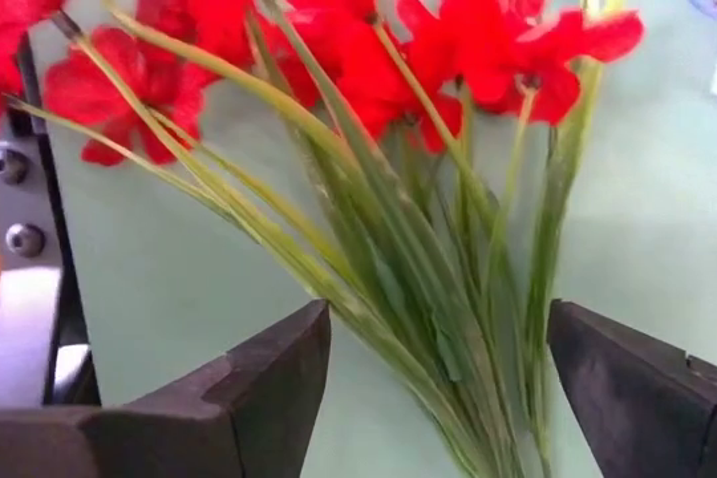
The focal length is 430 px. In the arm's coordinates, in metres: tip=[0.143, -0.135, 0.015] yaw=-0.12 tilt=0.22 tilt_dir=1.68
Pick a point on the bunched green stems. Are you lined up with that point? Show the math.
Bunched green stems: pixel (433, 319)
Spot straight below the gripper: (441, 302)
Offset right in the picture ≈ -0.002 m
Offset up in the picture ≈ -0.005 m
Picture right, in the arm's axes = (cos(yaw), sin(yaw)) = (cos(-0.12), sin(-0.12)) = (0.993, -0.120)
Picture up, in the arm's axes = (-sin(yaw), cos(yaw)) = (0.120, 0.993)
Move = offset right × picture right + offset up × picture up = -0.002 × (0.993, -0.120) + (-0.005) × (0.120, 0.993) = (-0.003, -0.005) m
Goal = tip + move = (0.143, -0.135) + (-0.003, -0.005) = (0.140, -0.140) m
Distance to move = √((-0.003)² + (-0.005)²) = 0.006 m
Lined up (within 0.02 m)? 0.006 < 0.02, so yes
